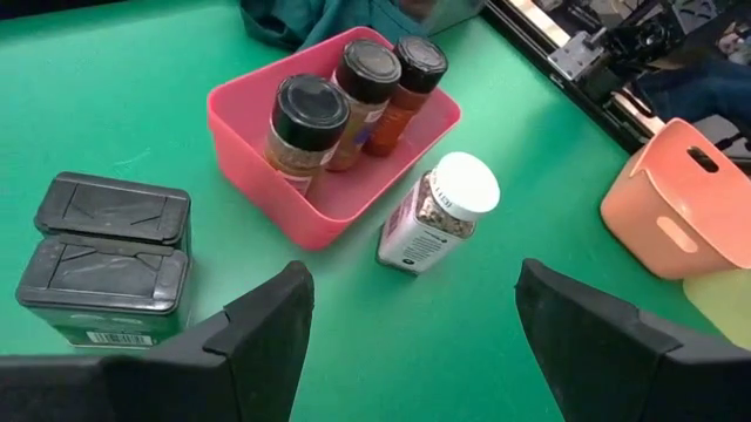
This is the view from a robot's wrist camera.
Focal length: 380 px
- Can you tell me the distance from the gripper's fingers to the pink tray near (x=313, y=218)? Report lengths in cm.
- approx. 14.3 centimeters
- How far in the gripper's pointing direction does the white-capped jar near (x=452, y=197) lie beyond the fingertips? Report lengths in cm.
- approx. 12.1 centimeters
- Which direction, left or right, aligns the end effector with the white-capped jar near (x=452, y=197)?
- right
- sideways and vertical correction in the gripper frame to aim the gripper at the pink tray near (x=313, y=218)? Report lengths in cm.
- left: 5.2 centimeters, down: 3.0 centimeters
